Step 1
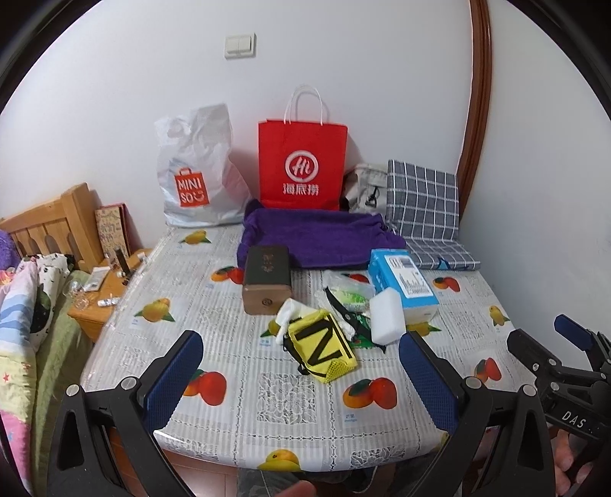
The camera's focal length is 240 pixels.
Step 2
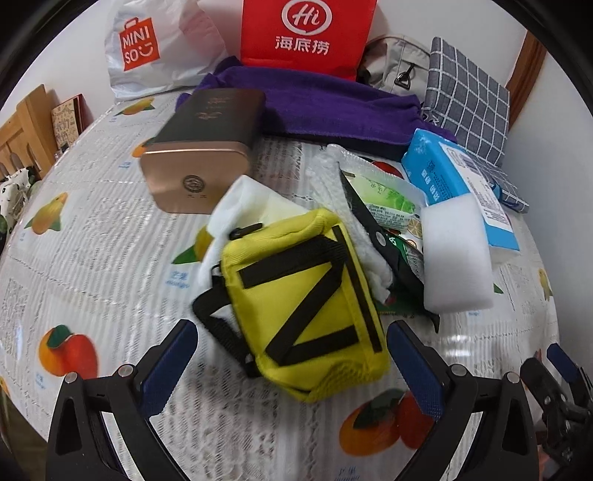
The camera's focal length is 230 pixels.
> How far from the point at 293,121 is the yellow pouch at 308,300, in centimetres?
19.3 centimetres
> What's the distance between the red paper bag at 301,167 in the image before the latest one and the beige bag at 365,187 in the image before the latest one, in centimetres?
~19.5 centimetres
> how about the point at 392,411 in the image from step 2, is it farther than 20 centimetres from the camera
No.
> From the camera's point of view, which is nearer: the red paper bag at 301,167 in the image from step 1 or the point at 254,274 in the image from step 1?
The point at 254,274 in the image from step 1 is the nearer one.
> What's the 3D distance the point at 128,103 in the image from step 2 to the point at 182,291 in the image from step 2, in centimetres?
It comes to 42.1 centimetres.
